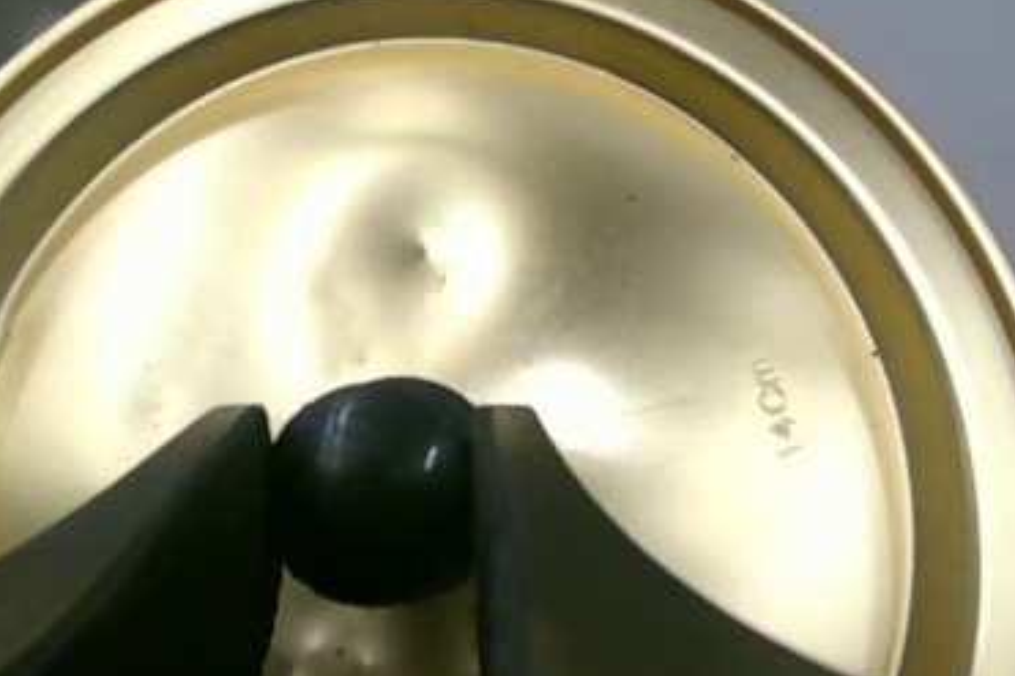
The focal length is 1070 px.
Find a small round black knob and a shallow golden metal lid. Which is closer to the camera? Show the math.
Small round black knob: at (373, 491), depth ≈ 11.8 cm
Shallow golden metal lid: at (496, 154), depth ≈ 15.1 cm
Depths: 11.8 < 15.1
Closer to the camera: small round black knob
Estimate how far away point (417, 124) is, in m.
0.15
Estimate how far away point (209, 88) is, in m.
0.15
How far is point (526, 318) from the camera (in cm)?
14.8
